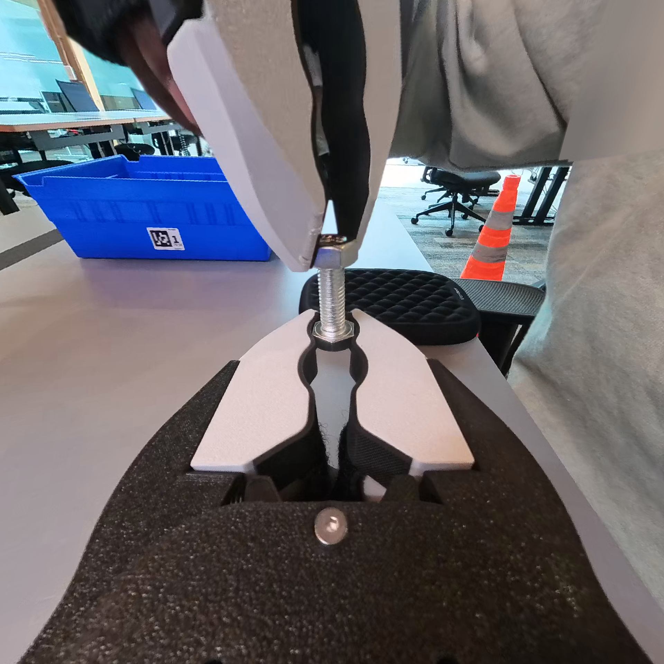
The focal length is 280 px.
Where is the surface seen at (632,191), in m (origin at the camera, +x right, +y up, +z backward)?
(0.177, 0.083, -0.164)

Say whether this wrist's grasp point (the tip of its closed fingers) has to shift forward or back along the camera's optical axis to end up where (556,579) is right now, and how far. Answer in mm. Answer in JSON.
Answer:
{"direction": "back", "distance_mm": 98}

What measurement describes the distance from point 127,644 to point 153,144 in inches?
184.17

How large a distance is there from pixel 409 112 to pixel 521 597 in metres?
0.312

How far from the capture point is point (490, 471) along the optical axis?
0.062m

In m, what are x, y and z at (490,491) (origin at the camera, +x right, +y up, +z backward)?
(0.033, -0.033, -0.058)

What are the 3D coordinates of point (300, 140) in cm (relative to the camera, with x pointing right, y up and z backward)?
(-0.7, 4.6, -6.6)

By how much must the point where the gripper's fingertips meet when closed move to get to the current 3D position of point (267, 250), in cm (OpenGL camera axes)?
(-8.9, 10.3, -24.0)

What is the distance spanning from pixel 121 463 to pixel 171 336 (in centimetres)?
12.4

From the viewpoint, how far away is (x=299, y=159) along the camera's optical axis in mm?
67

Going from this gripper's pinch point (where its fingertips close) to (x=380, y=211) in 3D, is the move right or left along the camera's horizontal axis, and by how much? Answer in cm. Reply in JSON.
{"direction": "right", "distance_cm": 10.8}

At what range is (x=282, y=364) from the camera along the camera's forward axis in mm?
94

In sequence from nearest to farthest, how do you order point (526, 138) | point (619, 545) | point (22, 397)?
1. point (619, 545)
2. point (22, 397)
3. point (526, 138)

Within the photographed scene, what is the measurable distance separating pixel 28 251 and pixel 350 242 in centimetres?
55.2

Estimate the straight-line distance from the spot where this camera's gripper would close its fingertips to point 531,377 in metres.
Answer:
0.198

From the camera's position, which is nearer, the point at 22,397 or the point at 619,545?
the point at 619,545

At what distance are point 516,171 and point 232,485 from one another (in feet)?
15.746

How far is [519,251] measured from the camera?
2277mm

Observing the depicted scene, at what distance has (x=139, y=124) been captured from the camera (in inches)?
103.37

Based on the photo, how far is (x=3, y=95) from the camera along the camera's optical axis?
367.7 cm

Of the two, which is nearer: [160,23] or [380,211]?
[160,23]

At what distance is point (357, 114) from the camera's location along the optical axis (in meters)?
0.082

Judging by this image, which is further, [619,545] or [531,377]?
[531,377]

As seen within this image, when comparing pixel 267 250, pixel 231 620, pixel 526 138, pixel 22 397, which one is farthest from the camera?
pixel 267 250

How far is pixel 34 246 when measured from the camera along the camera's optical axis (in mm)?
419

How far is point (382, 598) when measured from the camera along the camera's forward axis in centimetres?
4.1

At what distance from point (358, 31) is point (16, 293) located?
436 millimetres
